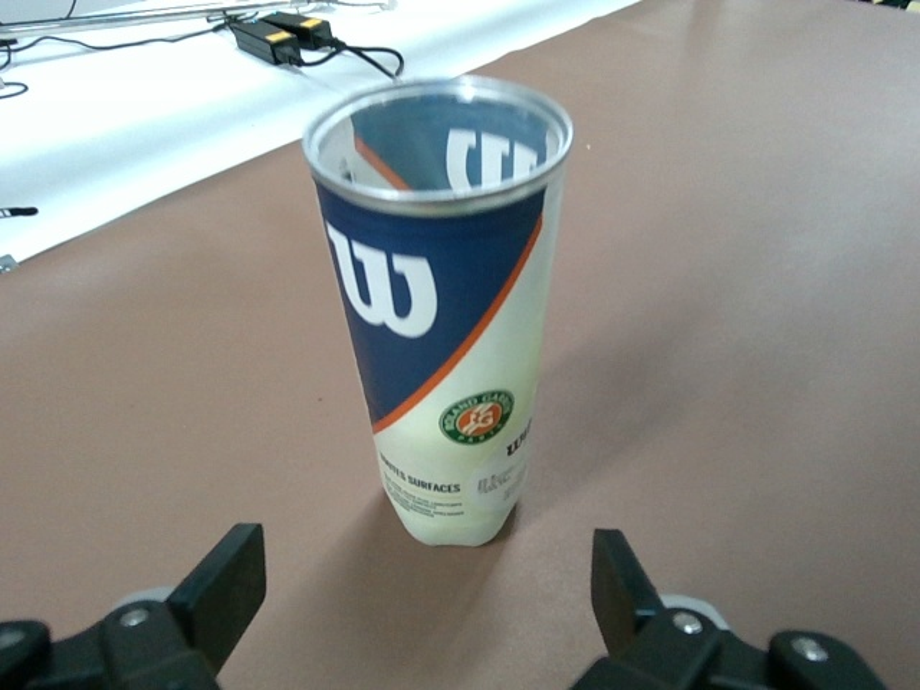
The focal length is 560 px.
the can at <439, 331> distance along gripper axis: 0.01 metres.
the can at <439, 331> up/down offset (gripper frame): 0.07 metres up.
